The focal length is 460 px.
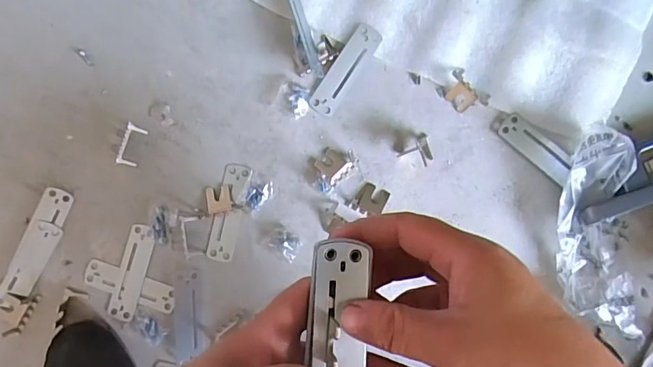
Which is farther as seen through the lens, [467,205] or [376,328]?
[467,205]

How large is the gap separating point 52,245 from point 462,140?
0.422m

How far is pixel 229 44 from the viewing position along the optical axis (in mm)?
466

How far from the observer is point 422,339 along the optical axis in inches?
7.98

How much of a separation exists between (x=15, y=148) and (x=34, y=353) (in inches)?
8.19

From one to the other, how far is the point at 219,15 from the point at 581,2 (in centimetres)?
35.6

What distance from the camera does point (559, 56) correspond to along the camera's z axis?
1.440 feet

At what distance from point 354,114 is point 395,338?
28.3 cm

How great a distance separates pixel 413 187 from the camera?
0.455 metres

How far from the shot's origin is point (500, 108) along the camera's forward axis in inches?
17.67

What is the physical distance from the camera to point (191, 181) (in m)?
0.461

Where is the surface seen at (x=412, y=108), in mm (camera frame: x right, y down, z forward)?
(85, -74, 456)

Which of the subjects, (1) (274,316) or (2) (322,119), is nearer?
(1) (274,316)

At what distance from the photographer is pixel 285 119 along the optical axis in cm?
45.8

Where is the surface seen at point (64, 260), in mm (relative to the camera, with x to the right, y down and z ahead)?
(-264, 77, 464)

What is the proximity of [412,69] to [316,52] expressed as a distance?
9.6 cm

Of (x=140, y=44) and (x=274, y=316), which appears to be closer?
(x=274, y=316)

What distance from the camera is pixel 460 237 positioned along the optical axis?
21.8 centimetres

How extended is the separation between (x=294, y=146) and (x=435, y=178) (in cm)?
14.3

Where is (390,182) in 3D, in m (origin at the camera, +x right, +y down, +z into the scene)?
(0.063, -0.001, 0.454)

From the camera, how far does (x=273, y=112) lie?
46.0 centimetres
